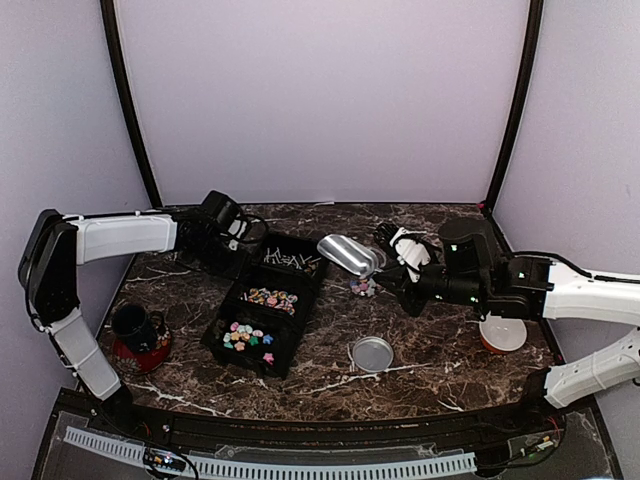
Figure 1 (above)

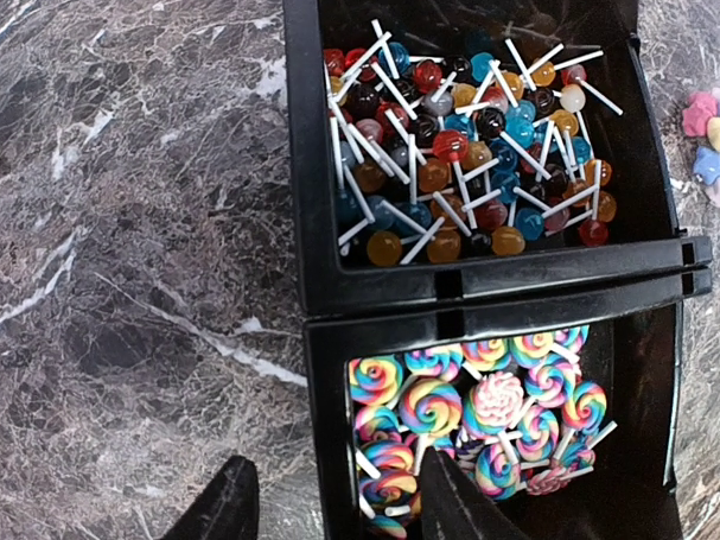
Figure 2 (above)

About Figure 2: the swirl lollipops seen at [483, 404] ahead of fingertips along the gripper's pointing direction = 55 mm
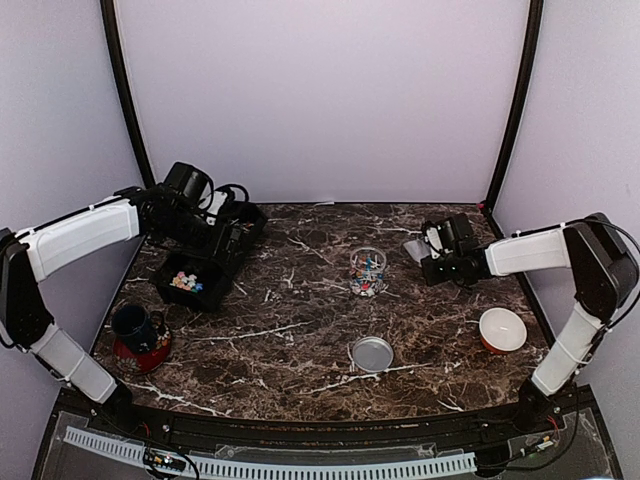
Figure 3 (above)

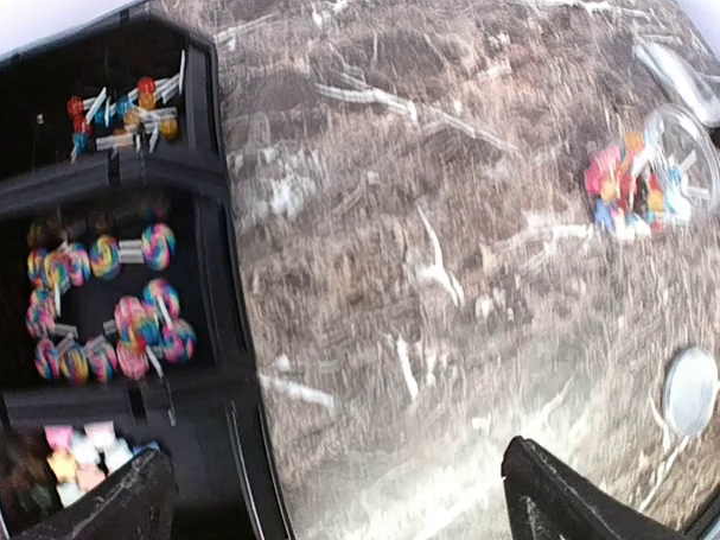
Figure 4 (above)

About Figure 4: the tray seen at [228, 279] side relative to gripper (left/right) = left
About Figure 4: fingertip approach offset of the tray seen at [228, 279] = 142 mm
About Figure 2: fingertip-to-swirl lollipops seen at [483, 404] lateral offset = right 62 mm
